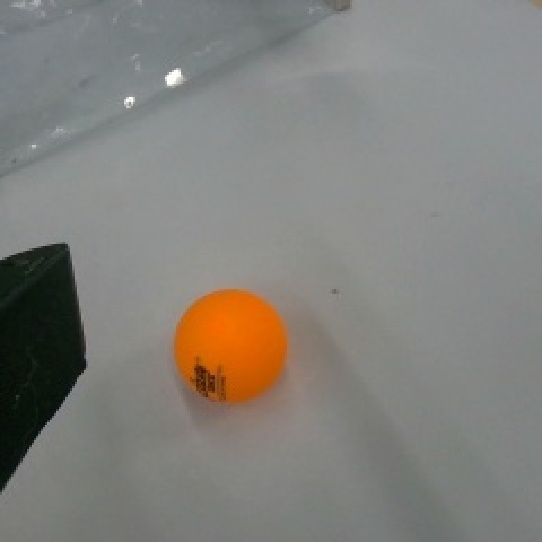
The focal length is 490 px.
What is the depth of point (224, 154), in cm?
24.8
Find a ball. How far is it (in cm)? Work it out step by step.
Pixel: (233, 346)
Opposite edges: (175, 346), (287, 346)
Span in the image = 287 - 175 = 112 px
Actual span ≈ 3.8 cm
Depth = focal length * actual span / span in the image = 490 * 3.8 / 112 = 16.6 cm
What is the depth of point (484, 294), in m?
0.201
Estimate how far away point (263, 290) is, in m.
0.209
